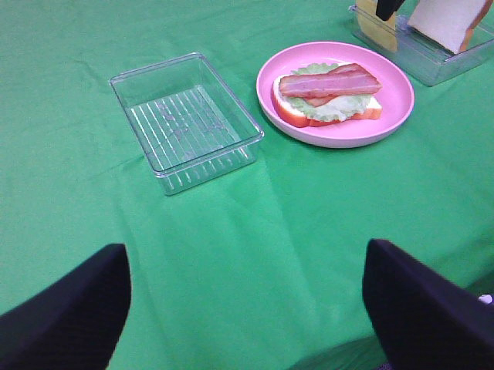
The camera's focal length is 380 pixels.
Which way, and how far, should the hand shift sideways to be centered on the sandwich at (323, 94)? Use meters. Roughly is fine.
Right by 0.11 meters.
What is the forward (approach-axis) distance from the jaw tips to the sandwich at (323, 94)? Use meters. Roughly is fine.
Approximately 0.40 meters.
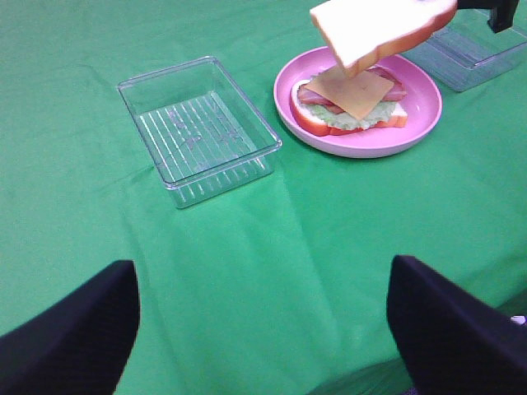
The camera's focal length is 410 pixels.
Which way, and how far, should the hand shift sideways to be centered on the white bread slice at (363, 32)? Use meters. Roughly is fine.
Right by 0.11 meters.
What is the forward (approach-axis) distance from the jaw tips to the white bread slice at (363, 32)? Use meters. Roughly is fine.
Approximately 0.34 meters.
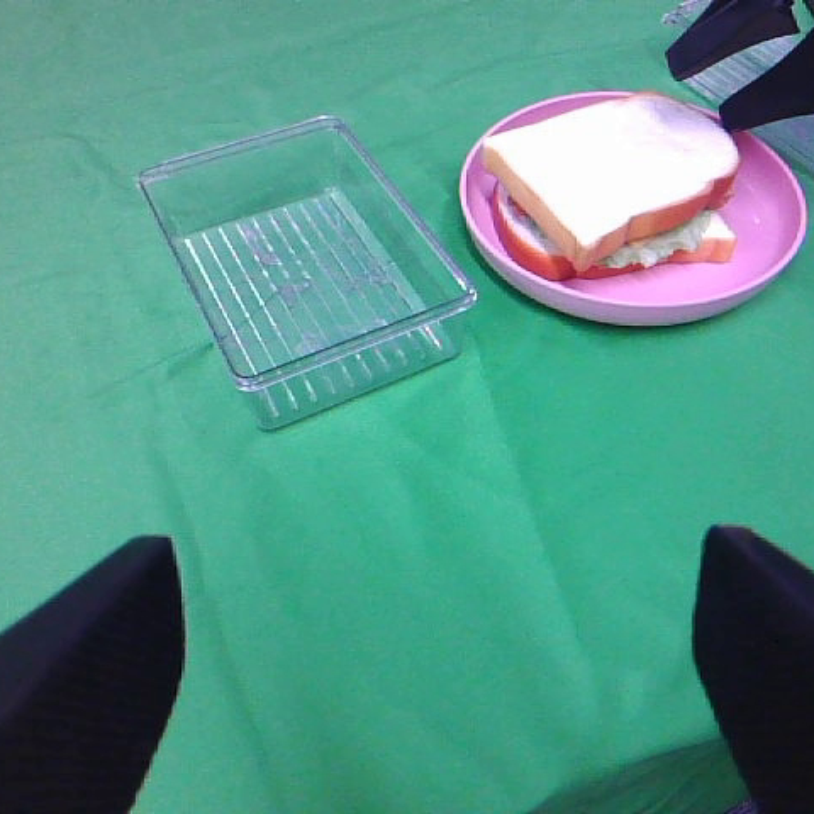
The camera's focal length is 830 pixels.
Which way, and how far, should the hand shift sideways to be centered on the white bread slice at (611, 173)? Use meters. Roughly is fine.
Right by 0.11 meters.
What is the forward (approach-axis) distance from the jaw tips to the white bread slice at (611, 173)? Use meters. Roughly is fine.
Approximately 0.41 meters.
